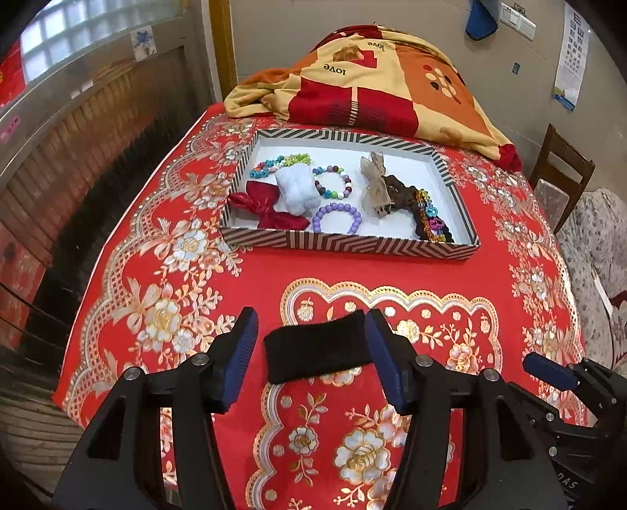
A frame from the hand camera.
Let me know whether the point at (357, 184) is farther from the camera than 0.8 m. no
How far is the point at (225, 124) to the point at (151, 164)? about 0.22 m
Distance of the point at (255, 165) from the lens? about 0.37 m
How far away from the viewer does the point at (151, 164) sit? about 0.48 m
depth of the point at (168, 189) about 0.34 m
